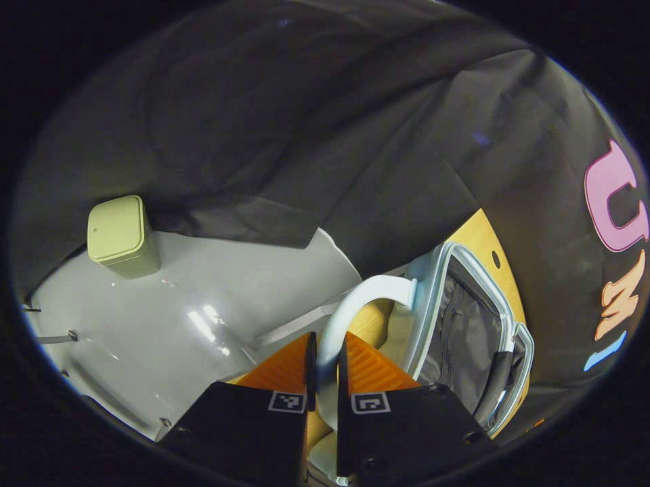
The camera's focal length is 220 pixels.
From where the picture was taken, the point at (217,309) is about 739 millimeters away.
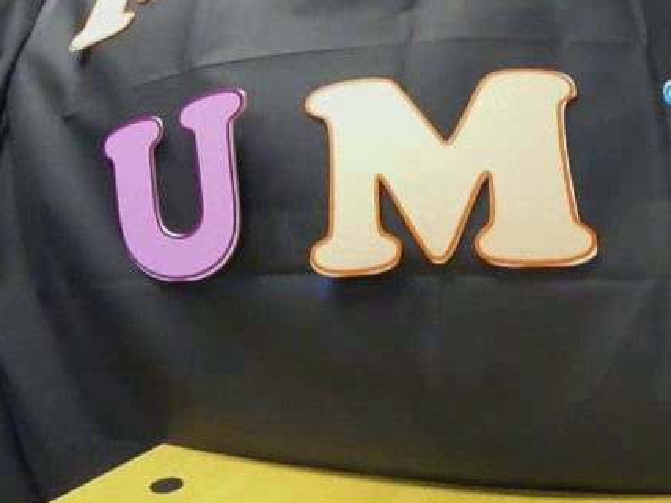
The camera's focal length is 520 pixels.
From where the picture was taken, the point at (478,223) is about 616 millimeters away.
